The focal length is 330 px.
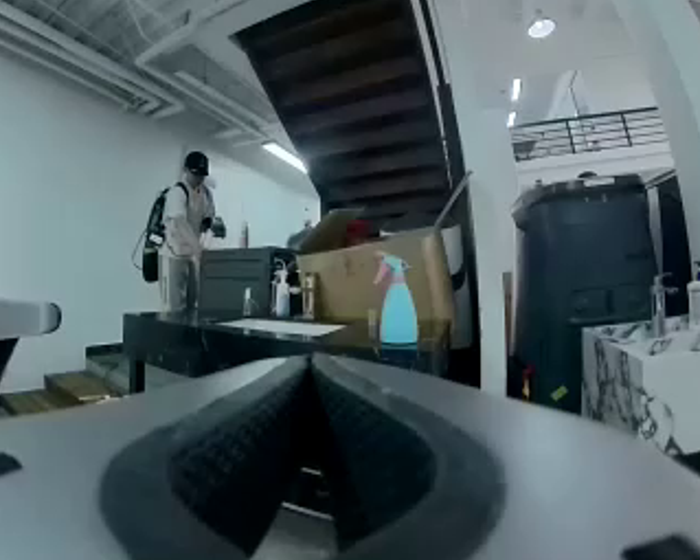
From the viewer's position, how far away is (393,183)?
9.906 feet

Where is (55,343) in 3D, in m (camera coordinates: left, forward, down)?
(2.176, 2.007, 0.608)

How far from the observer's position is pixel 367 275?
47.22 inches

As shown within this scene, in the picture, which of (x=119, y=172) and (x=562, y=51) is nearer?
(x=119, y=172)

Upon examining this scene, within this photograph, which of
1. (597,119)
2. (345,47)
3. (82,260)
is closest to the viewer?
(345,47)

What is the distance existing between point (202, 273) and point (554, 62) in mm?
6074

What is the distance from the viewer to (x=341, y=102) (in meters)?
2.363

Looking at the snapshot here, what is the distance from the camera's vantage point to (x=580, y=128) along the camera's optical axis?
5080 millimetres

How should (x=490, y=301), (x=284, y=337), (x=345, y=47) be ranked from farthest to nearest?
1. (x=345, y=47)
2. (x=490, y=301)
3. (x=284, y=337)

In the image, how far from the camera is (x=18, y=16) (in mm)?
1038

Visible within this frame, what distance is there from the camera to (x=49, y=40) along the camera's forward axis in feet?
4.359

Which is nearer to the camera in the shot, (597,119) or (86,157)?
(86,157)

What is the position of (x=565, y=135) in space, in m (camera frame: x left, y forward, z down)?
(-4.142, 5.371, -2.494)

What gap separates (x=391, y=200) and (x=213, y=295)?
2032 mm

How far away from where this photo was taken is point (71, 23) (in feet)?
4.847

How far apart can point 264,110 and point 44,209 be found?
2.353 m

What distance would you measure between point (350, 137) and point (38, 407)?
3064 mm

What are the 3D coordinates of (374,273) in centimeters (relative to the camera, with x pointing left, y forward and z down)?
(-8.6, 118.7, -2.2)

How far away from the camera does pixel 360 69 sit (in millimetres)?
2122

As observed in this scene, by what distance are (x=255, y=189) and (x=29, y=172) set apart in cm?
282.4

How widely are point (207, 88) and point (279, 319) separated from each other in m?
2.221

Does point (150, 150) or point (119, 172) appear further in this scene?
point (150, 150)

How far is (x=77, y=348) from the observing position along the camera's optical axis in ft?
7.149
